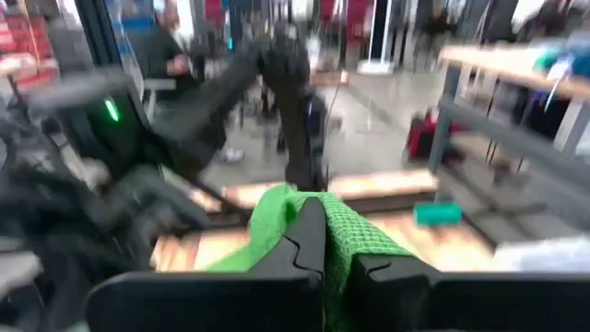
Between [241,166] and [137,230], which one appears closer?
[137,230]

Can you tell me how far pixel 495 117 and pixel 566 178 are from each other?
1.942 feet

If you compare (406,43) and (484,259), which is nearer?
(484,259)

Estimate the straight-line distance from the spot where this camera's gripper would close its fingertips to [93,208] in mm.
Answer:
188

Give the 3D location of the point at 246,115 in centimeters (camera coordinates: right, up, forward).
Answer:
(-59.7, 61.7, 381.1)

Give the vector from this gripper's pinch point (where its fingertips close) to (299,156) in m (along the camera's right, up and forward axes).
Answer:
(0.001, 0.035, 0.509)

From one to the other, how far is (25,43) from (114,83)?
425.7 centimetres

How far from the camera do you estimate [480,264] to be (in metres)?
0.60

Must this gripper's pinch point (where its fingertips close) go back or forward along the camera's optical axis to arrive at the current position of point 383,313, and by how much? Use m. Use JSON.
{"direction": "back", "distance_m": 0.056}

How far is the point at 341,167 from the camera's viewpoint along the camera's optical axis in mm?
2604

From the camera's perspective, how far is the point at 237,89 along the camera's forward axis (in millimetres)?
391

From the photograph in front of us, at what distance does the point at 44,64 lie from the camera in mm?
3184

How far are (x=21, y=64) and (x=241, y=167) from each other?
7.871 ft

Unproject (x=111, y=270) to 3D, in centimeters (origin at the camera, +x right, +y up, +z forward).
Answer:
(-12.5, -7.3, 20.2)

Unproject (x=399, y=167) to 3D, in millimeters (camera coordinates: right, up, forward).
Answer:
(916, -27, 2574)

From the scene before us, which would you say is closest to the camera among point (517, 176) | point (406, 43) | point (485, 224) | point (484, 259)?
point (484, 259)

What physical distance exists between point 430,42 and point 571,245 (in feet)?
16.90

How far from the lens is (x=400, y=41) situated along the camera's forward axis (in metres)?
4.86

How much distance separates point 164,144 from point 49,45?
4209 millimetres

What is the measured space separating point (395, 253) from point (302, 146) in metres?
0.53

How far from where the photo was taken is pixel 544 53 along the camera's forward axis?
1285mm

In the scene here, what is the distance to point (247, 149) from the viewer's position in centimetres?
303.3

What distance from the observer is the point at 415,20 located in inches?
183.65

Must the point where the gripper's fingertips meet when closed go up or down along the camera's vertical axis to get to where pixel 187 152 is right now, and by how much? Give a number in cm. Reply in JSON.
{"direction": "up", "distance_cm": 3.0}

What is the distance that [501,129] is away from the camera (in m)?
1.51

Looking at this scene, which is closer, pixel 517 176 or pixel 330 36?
pixel 517 176

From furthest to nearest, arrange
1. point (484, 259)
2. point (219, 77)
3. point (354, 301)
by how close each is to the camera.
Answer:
point (484, 259), point (219, 77), point (354, 301)
